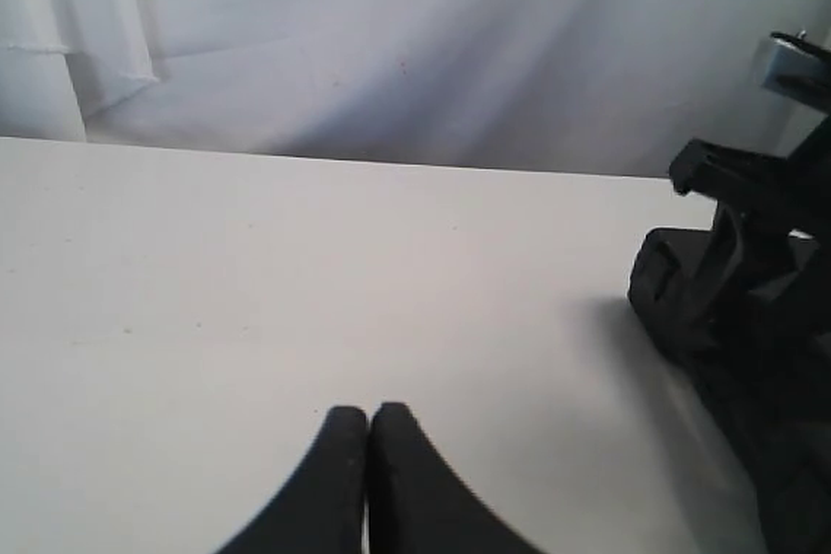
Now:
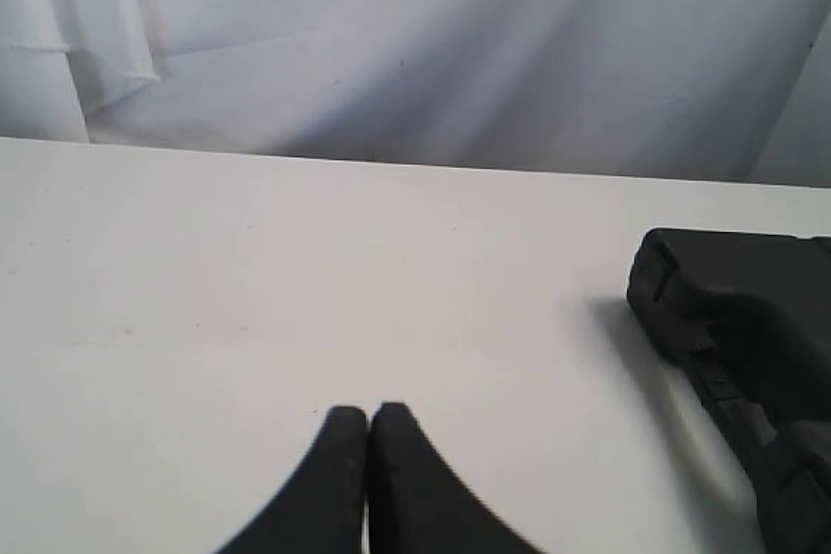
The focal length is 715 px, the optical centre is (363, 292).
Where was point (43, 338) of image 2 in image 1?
[40, 339]
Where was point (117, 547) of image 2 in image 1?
[114, 548]
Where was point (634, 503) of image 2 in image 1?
[635, 504]
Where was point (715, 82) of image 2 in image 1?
[714, 83]
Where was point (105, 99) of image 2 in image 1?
[104, 101]
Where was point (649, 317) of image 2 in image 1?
[649, 317]
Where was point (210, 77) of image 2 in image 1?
[209, 79]
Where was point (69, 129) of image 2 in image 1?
[67, 130]
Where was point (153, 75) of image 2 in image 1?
[152, 76]
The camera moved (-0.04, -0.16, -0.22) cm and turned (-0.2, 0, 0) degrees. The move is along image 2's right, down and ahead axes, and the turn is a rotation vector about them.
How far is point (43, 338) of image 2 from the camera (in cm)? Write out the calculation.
Same point in image 1: (40, 339)
Lens distortion: small
Without the rotation = (40, 339) rotated by (0.2, 0, 0) degrees = (40, 336)
Disparity in x = 40 − 43 = -3 px, too small to triangulate
Depth by eye ≈ 44.0 cm
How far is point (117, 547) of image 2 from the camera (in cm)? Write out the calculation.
Same point in image 1: (114, 548)
Lens distortion: small
Without the rotation = (114, 548) rotated by (0.2, 0, 0) degrees = (114, 545)
Disparity in x = 114 − 117 = -3 px, too small to triangulate
Depth by eye ≈ 31.8 cm
